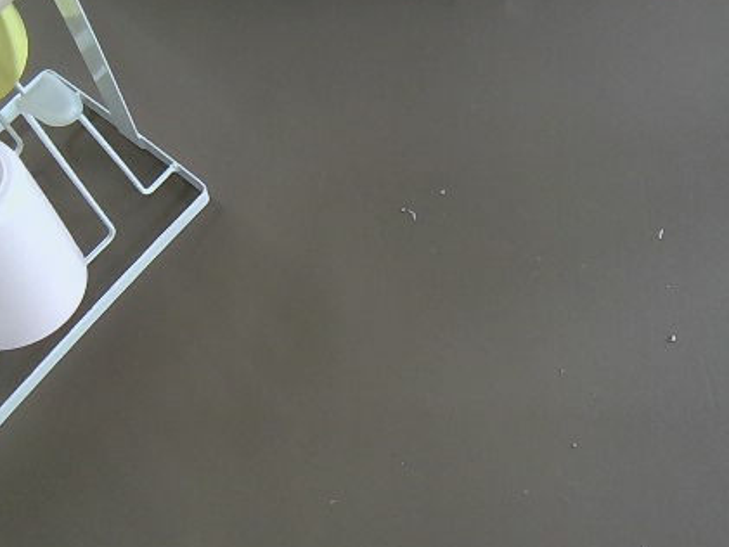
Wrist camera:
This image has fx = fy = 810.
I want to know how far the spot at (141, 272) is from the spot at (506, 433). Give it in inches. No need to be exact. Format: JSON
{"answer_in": 10}
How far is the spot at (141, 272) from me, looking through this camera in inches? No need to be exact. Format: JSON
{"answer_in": 20}
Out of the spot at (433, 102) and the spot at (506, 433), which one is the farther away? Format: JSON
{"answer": "spot at (433, 102)"}
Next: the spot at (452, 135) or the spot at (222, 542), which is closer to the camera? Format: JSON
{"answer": "spot at (222, 542)"}
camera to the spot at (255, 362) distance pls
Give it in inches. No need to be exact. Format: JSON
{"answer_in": 19}
